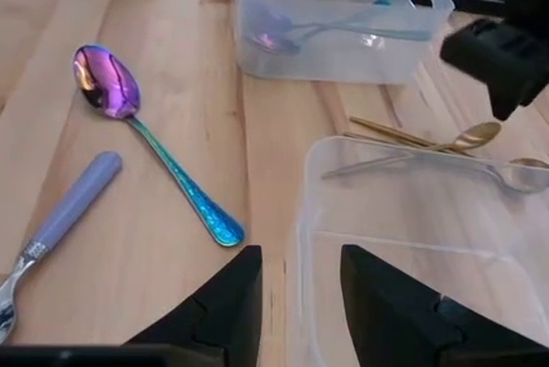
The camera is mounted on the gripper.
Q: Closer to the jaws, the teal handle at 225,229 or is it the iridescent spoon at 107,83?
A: teal handle
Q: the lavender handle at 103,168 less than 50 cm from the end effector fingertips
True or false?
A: True.
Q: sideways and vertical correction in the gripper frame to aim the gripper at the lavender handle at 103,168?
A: Left by 12.3 cm, down by 3.0 cm.
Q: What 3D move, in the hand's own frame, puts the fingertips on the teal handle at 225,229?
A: Left by 3.9 cm, down by 6.3 cm, forward by 14.6 cm.
